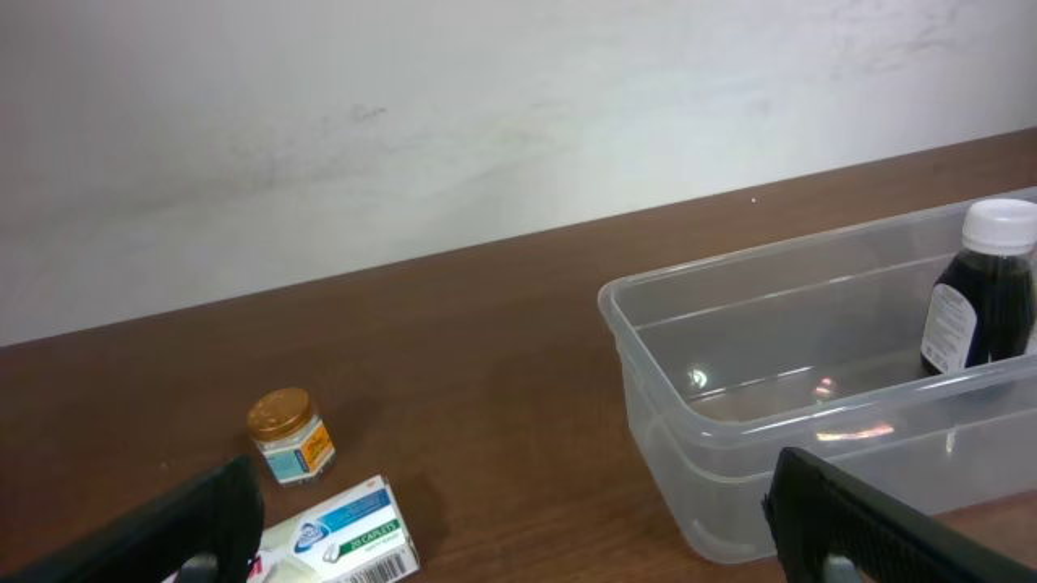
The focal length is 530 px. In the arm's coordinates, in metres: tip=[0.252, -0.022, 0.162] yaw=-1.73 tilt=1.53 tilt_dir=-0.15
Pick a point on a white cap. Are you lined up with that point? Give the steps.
White cap: pixel (998, 232)
Where the gripper would land if lowered straight down: below the picture
Error right in the picture ~ 0.241 m
Error up in the picture ~ 0.185 m
Picture right, in the arm's axes = (cos(yaw), sin(yaw)) = (cos(-1.73), sin(-1.73)) = (-0.159, -0.987)
Picture up, in the arm's axes = (-sin(yaw), cos(yaw)) = (0.987, -0.159)
Move = error right * picture right + error up * picture up = 0.241 * (-0.159, -0.987) + 0.185 * (0.987, -0.159) = (0.144, -0.267) m
Goal = tip + move = (0.252, -0.022) + (0.144, -0.267) = (0.396, -0.289) m
Length of the move = sqrt(0.144**2 + (-0.267)**2) = 0.303 m
Lined up (within 0.02 m)? 0.303 >= 0.02, so no
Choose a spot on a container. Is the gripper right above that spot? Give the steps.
Container: pixel (768, 332)
Where the gripper would land if lowered straight down: below the picture
Error right in the picture ~ 0.141 m
Error up in the picture ~ 0.215 m
Picture right, in the arm's axes = (cos(yaw), sin(yaw)) = (cos(-1.73), sin(-1.73)) = (-0.159, -0.987)
Picture up, in the arm's axes = (-sin(yaw), cos(yaw)) = (0.987, -0.159)
Move = error right * picture right + error up * picture up = 0.141 * (-0.159, -0.987) + 0.215 * (0.987, -0.159) = (0.190, -0.173) m
Goal = tip + move = (0.252, -0.022) + (0.190, -0.173) = (0.442, -0.195) m
Length of the move = sqrt(0.190**2 + (-0.173)**2) = 0.257 m
Lined up (within 0.02 m)? 0.257 >= 0.02, so no
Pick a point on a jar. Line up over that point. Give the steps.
Jar: pixel (285, 426)
Where the gripper would land if lowered straight down: below the picture
Error right in the picture ~ -0.160 m
Error up in the picture ~ 0.169 m
Picture right, in the arm's axes = (cos(yaw), sin(yaw)) = (cos(-1.73), sin(-1.73)) = (-0.159, -0.987)
Picture up, in the arm's axes = (-sin(yaw), cos(yaw)) = (0.987, -0.159)
Move = error right * picture right + error up * picture up = -0.160 * (-0.159, -0.987) + 0.169 * (0.987, -0.159) = (0.192, 0.131) m
Goal = tip + move = (0.252, -0.022) + (0.192, 0.131) = (0.444, 0.109) m
Length of the move = sqrt(0.192**2 + 0.131**2) = 0.232 m
Lined up before the move (within 0.02 m)? 0.232 >= 0.02, so no
